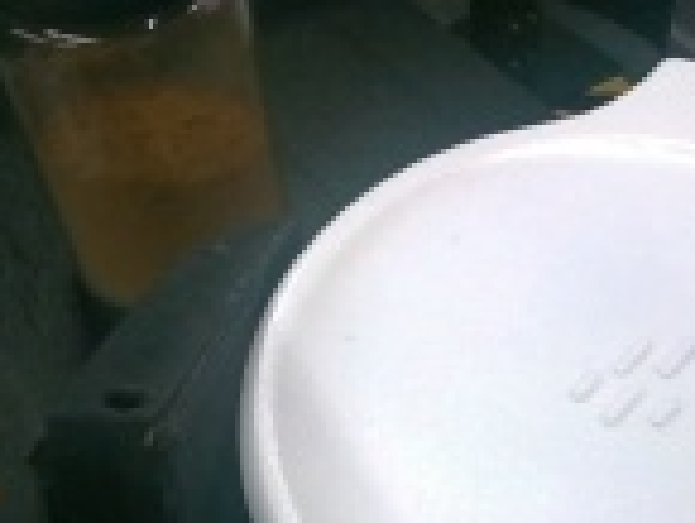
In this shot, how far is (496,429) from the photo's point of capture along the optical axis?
8.0 cm

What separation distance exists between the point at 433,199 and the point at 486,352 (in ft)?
0.062

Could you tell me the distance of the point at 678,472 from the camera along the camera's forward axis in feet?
0.246

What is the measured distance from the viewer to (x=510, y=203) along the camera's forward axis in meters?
0.096

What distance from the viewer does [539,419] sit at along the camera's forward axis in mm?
80

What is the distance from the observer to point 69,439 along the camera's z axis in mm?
78

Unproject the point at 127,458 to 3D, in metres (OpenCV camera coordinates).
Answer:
(-0.015, 0.014, 0.077)

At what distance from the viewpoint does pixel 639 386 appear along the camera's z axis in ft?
0.264

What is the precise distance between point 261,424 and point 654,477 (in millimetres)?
30

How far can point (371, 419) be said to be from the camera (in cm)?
8.2

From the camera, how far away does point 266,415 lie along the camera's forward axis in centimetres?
8.2

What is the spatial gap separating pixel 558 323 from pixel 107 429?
1.40 inches

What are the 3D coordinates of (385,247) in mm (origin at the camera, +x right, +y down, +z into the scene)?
(4, -1, 93)

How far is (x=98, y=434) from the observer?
0.077 metres

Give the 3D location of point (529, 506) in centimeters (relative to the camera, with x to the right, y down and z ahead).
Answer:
(1.3, 1.8, 7.5)
